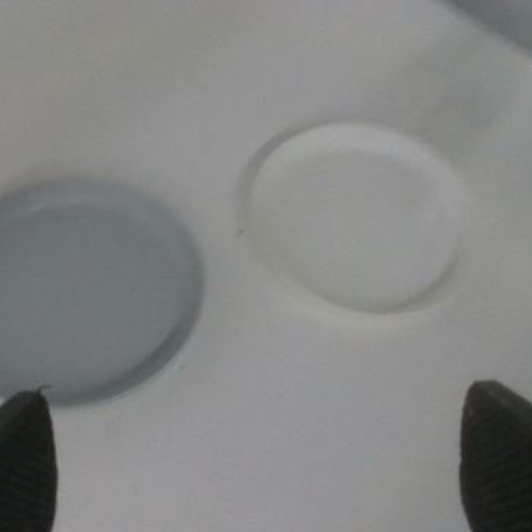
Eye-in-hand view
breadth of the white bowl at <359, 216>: 17.7cm
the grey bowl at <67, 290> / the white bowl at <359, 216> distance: 24.6cm
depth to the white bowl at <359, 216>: 56.1cm
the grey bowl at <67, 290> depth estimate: 49.8cm
